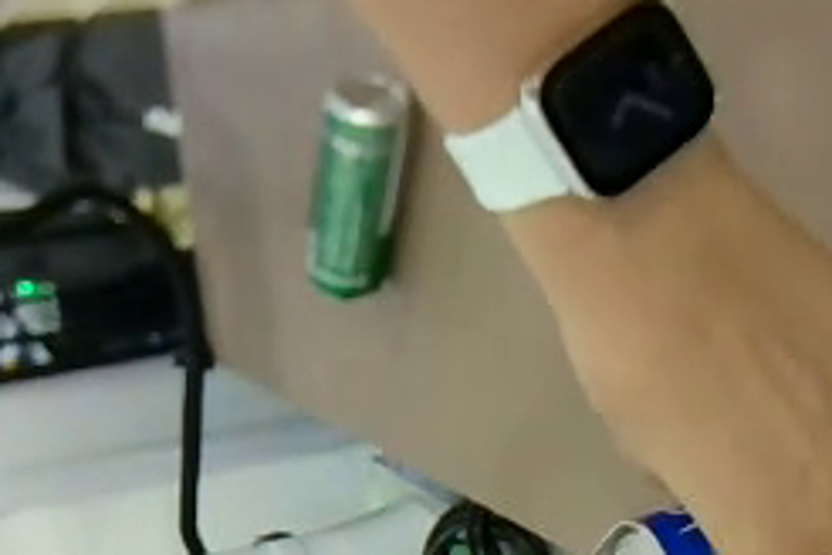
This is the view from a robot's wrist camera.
**Question:** Edge to edge, how wide is the green can, in cm? Digits only.
**Answer:** 5.2

**Question:** Length of the green can (longest side), in cm? Digits only.
**Answer:** 13.5

**Question:** How far is the green can from where the picture was taken, in cm? Digits only.
**Answer:** 69.1

